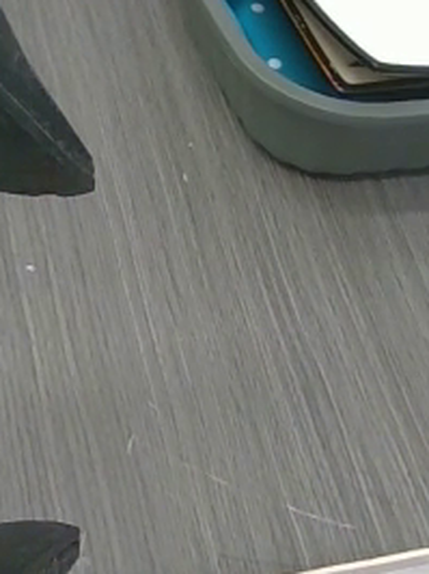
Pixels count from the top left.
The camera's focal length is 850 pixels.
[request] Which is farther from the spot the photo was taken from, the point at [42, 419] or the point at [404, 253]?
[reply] Looks like the point at [404, 253].
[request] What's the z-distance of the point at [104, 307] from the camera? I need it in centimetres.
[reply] Somewhere near 37 cm.
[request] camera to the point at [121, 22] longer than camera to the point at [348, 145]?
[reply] Yes
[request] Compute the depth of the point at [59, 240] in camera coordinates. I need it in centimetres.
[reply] Looks like 39 cm.
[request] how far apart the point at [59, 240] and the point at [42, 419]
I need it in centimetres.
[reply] I'd say 9 cm.
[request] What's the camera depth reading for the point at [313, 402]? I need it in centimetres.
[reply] Depth: 36 cm.
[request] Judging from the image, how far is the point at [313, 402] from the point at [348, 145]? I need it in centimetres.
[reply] I'd say 12 cm.
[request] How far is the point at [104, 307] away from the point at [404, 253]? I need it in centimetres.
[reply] My estimate is 15 cm.
